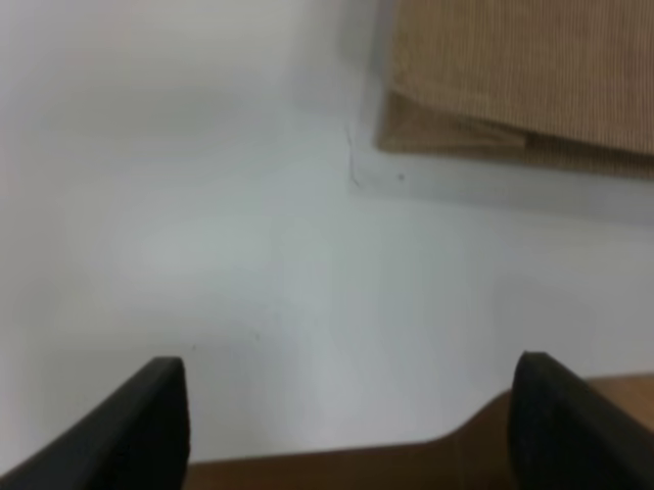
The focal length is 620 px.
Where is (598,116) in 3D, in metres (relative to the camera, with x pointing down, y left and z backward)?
(-0.068, -0.136, -0.320)

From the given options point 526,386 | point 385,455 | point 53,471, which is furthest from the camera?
point 385,455

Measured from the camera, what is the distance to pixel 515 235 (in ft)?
1.139

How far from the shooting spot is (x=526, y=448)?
0.378 feet

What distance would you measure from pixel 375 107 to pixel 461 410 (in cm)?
17.7

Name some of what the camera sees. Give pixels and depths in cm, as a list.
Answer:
- bag (511, 83): 32.0 cm

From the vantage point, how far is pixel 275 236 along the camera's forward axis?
0.342m

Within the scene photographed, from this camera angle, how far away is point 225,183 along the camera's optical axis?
34.9cm

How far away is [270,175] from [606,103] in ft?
0.598

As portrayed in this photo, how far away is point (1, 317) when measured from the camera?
1.063ft

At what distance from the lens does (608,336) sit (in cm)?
33.3

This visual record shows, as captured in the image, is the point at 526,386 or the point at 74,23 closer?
the point at 526,386

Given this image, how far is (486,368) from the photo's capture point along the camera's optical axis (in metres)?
0.325

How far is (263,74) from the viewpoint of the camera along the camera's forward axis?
1.209 feet

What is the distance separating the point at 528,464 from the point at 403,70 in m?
0.230

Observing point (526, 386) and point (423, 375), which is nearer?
point (526, 386)

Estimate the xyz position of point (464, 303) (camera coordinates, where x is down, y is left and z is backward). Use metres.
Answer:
(0.029, -0.071, -0.335)

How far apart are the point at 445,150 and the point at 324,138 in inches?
2.74
